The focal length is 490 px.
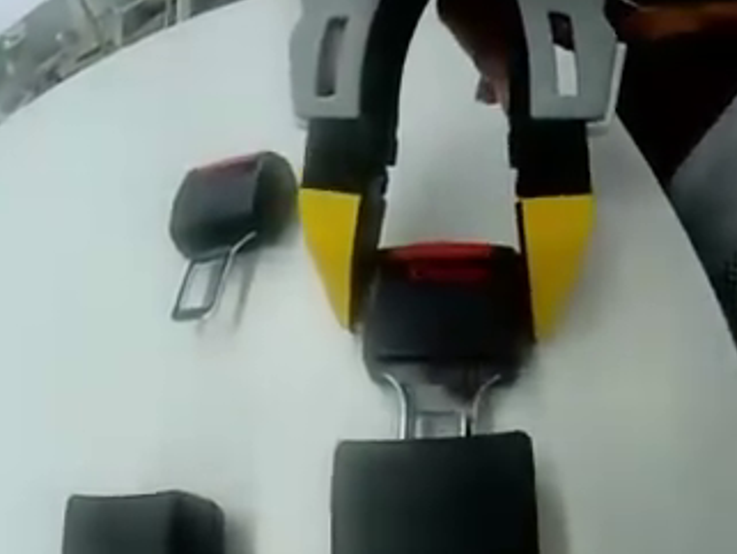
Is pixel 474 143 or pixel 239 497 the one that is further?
pixel 474 143

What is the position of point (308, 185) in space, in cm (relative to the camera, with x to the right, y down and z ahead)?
(-1.9, -2.9, 15.1)

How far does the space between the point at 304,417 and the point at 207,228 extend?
9.4cm

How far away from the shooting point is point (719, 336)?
144 millimetres

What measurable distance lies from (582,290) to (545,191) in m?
0.053

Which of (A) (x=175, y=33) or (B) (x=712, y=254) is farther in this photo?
(A) (x=175, y=33)

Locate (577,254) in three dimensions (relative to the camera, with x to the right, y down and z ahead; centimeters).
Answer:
(5.9, -0.9, 13.1)

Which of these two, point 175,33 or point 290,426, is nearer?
point 290,426

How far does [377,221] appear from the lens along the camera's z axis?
0.161m

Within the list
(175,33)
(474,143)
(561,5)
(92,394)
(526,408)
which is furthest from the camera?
(175,33)

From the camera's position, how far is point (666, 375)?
0.455 feet

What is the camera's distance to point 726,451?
11.7cm

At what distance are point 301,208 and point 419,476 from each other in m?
0.089

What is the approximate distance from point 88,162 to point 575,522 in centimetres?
37.8

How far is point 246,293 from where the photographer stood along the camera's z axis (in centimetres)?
19.4

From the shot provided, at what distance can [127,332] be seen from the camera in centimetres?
19.7

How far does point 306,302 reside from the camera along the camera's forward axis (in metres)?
0.185

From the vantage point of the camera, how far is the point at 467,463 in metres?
0.104

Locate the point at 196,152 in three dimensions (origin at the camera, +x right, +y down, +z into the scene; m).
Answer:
(-0.105, -0.079, 0.279)

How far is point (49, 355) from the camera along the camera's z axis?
202mm

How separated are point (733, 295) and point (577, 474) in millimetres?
133

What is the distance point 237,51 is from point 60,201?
19.0cm

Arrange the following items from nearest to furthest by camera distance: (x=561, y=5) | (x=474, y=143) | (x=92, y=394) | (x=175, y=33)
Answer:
(x=561, y=5), (x=92, y=394), (x=474, y=143), (x=175, y=33)
